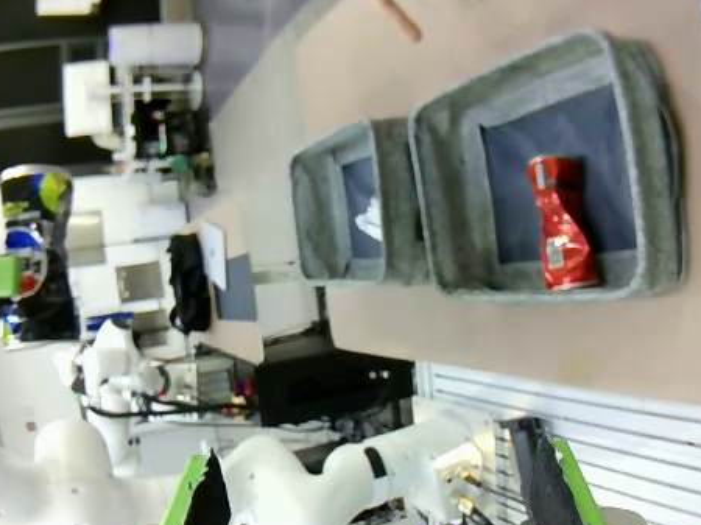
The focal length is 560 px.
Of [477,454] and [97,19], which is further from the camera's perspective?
[97,19]

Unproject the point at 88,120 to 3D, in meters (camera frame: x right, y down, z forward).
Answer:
(-2.493, -1.404, 4.984)

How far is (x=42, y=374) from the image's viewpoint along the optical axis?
5.211 meters

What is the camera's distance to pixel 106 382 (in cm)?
161.6

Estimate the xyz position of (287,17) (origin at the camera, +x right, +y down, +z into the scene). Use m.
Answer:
(-0.374, -1.508, 3.284)

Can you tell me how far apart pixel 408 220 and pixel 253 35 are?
11.744ft

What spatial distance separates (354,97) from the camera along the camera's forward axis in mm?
913

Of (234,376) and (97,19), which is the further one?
(97,19)

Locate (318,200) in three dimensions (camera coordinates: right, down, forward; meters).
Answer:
(-0.054, -0.108, 0.979)

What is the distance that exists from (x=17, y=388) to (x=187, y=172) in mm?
2843

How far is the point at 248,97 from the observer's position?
13.288 ft

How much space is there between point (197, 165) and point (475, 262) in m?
4.957

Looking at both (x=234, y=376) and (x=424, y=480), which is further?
(x=234, y=376)

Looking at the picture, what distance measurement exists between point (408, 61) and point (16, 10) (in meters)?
6.502

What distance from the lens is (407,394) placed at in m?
2.254

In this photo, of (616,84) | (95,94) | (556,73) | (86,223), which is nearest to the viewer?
(616,84)

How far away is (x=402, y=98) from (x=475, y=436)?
1.839 feet

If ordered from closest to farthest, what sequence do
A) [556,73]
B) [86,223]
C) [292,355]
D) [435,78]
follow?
1. [556,73]
2. [435,78]
3. [292,355]
4. [86,223]

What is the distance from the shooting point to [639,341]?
48.4 centimetres

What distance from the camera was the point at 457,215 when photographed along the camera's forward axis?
2.155 feet

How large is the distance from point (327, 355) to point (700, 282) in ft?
5.677

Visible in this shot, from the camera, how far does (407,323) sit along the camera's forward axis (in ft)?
2.782

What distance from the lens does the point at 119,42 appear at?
4.695 meters
